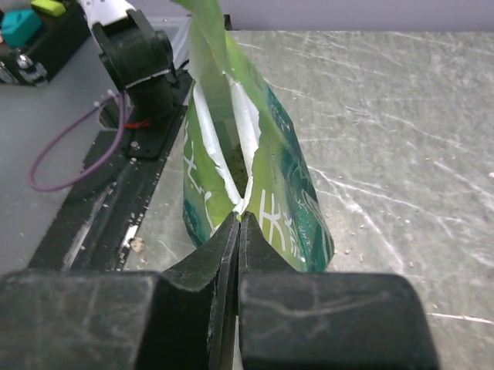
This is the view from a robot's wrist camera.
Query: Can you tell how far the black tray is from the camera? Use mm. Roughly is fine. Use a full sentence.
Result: From where the picture was taken, the black tray is about 530 millimetres away.
